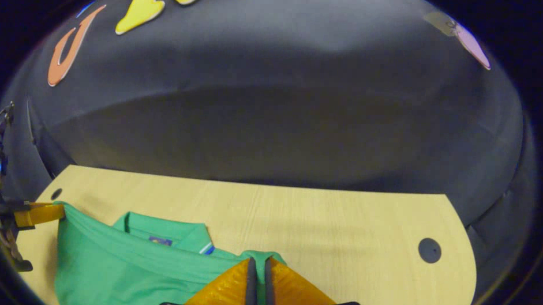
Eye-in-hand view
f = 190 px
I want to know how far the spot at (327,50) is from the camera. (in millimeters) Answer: 179 mm, roughly.
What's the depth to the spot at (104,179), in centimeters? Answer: Around 30.2 cm.
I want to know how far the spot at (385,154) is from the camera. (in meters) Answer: Its depth is about 0.256 m.
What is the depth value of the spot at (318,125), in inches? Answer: The depth is 9.5 in.
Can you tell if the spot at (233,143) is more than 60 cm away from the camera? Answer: no
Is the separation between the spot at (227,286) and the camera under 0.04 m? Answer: no
